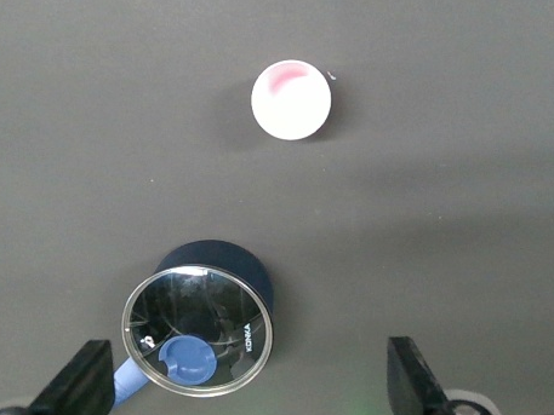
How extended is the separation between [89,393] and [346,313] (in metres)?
0.50

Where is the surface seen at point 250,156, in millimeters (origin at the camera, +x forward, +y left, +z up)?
(547, 31, 60)

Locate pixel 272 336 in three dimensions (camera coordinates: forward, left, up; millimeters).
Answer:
(532, 5, -145)

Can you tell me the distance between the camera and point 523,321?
598 millimetres

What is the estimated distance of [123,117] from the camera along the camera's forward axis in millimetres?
539

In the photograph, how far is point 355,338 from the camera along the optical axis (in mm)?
619

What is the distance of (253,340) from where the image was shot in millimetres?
532

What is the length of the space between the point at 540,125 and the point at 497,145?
5.0cm

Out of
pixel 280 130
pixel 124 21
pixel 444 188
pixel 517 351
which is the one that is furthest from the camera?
pixel 517 351

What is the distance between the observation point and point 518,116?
0.52 metres

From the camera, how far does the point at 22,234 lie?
594 mm

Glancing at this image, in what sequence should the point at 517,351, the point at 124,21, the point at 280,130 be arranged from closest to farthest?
the point at 280,130, the point at 124,21, the point at 517,351

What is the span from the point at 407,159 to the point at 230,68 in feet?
0.74

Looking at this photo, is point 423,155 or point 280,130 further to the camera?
point 423,155

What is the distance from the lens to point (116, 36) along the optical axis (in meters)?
0.51

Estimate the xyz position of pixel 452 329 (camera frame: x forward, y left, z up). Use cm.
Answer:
(60.7, -22.7, -15.8)

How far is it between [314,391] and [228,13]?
0.50 metres

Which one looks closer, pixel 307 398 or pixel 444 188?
pixel 444 188

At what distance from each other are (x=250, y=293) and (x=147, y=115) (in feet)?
0.77

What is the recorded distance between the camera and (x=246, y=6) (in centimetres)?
49.3

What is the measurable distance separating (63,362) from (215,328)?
0.27 m

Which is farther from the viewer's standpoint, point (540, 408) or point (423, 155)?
point (540, 408)

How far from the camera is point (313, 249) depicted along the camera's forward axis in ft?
1.91
